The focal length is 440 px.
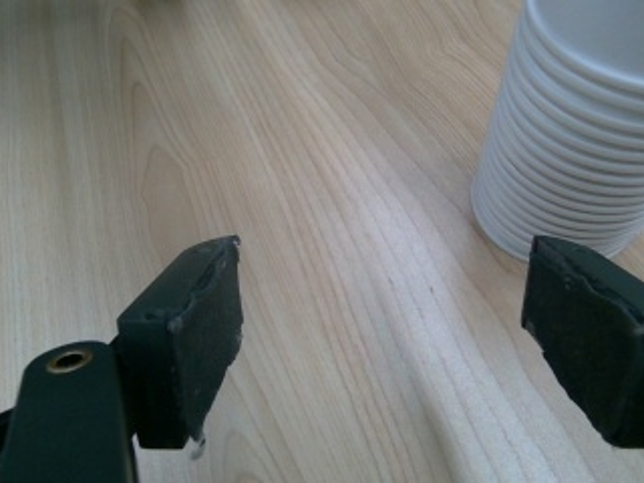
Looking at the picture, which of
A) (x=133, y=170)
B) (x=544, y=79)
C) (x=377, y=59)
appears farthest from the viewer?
(x=377, y=59)

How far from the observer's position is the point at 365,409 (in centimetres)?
16.2

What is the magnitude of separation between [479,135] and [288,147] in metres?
0.099

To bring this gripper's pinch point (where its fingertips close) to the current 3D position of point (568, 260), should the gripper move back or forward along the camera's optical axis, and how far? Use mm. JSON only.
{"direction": "back", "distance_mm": 28}

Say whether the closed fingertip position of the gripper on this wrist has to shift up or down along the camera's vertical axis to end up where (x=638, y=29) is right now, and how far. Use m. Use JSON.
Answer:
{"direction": "up", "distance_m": 0.057}

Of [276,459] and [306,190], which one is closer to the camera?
[276,459]

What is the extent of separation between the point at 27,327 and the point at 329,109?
0.587 feet

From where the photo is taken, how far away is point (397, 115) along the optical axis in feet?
0.768

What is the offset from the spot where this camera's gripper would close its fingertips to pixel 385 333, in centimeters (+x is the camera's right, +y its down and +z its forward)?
(1.0, 2.8, 6.3)

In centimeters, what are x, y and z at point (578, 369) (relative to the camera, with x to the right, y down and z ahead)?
(4.8, 2.4, 7.8)

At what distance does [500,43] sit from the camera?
25.4cm

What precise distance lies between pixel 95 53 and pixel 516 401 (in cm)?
31.7

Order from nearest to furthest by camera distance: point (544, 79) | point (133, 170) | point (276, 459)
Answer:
point (544, 79) → point (276, 459) → point (133, 170)

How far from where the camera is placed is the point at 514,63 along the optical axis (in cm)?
13.4

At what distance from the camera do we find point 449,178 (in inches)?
8.23

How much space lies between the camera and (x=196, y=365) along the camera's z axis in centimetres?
7.5

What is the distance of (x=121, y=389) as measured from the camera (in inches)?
2.49

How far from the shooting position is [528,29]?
4.81 inches

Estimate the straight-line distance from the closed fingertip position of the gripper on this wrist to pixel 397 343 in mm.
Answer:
70

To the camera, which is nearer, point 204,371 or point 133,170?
point 204,371

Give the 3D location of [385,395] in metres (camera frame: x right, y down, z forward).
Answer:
(0.024, 0.058, 0.163)

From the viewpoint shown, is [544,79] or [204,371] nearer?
[204,371]

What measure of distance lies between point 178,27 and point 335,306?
0.230m

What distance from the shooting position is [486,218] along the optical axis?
0.612 feet

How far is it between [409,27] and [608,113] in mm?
189

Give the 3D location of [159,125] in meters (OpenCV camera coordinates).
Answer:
(-0.091, -0.065, 0.252)
